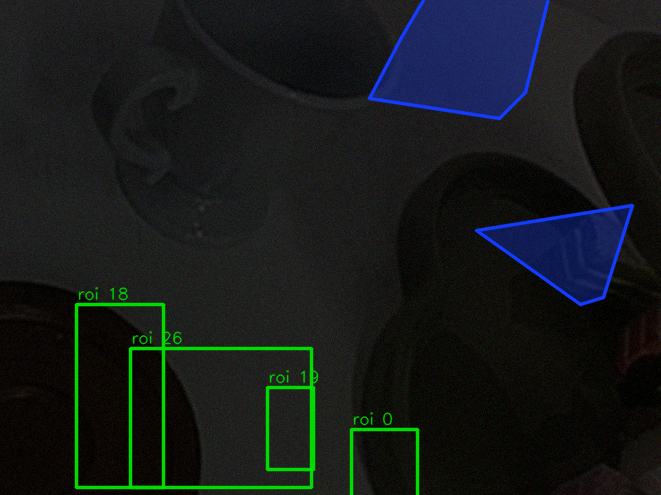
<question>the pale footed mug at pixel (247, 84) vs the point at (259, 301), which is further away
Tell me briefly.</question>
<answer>The point at (259, 301).</answer>
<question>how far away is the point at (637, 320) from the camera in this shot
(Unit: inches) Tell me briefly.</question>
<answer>16.0 inches or so.</answer>
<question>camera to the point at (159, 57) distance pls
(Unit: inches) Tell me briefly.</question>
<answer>The camera is 9.6 inches from the point at (159, 57).</answer>
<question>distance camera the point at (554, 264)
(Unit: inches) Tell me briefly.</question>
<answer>Roughly 16.6 inches.</answer>
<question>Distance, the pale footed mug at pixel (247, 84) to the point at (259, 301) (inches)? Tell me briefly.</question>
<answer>Close to 4.1 inches.</answer>
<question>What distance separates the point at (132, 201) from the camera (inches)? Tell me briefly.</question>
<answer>Estimated at 12.4 inches.</answer>
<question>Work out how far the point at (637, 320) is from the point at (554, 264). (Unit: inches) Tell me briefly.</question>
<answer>approx 2.1 inches</answer>
